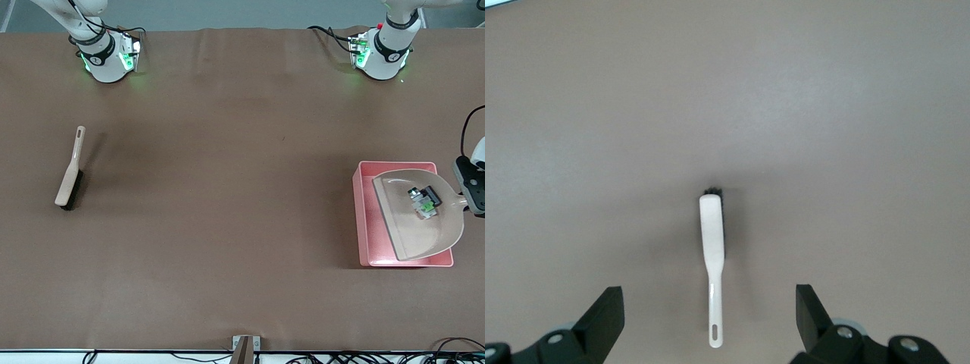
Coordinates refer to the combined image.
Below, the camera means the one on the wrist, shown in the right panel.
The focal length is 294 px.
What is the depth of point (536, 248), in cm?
61.0
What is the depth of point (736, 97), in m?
0.54
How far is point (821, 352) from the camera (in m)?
0.09
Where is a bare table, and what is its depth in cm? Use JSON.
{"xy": [848, 135], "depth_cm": 53.6}
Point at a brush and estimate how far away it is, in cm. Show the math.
Position in the image: (711, 251)
Edge pixels: (710, 193), (718, 346)
Apparent size = √((718 − 710)² + (346 − 193)²) = 153 px
Real size ≈ 27.8 cm
Distance = focal length × real size ÷ apparent size = 294 × 27.8 ÷ 153 = 53.4 cm
